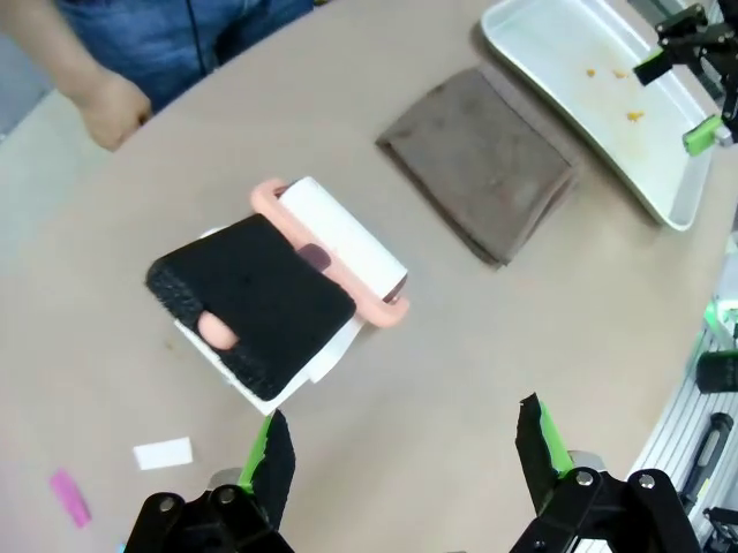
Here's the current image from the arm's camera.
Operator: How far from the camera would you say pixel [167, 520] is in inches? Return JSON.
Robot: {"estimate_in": 3.1}
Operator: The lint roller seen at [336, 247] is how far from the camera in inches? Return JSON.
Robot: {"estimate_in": 10.9}
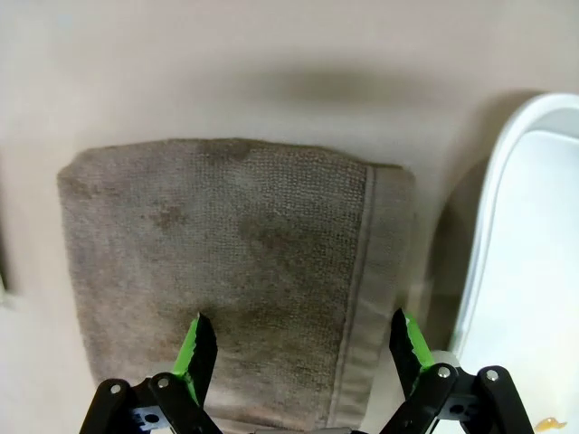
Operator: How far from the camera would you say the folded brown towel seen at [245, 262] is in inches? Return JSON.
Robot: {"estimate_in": 5.7}
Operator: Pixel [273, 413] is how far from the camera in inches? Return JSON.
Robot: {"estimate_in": 6.5}
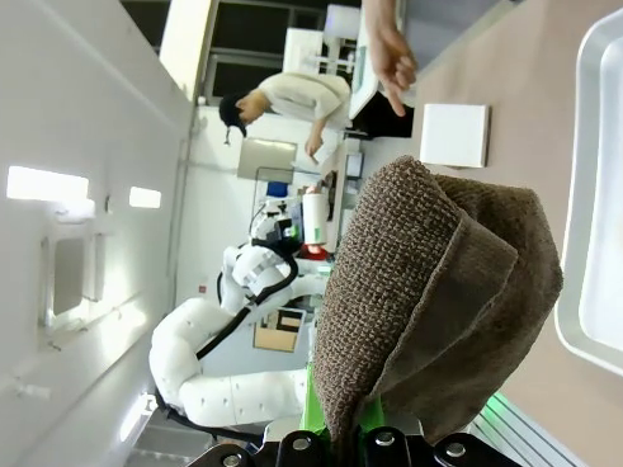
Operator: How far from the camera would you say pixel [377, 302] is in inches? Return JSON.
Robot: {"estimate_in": 4.4}
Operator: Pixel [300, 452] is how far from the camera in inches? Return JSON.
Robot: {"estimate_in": 3.8}
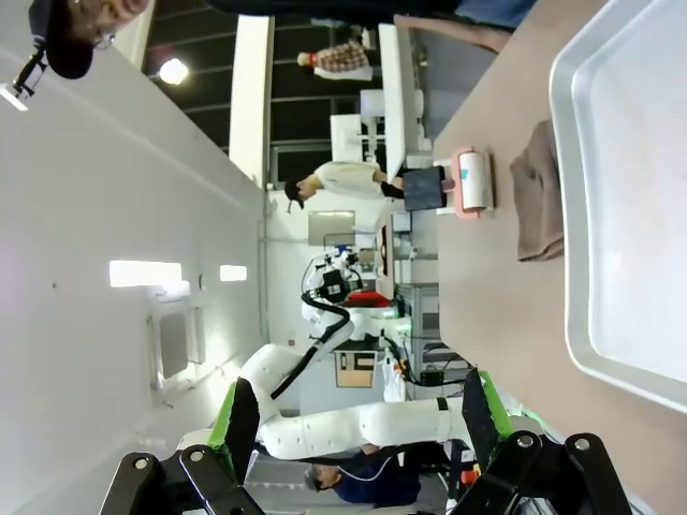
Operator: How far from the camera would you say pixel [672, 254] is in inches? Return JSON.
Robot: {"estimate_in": 10.1}
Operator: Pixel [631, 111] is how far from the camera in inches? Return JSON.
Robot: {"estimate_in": 11.2}
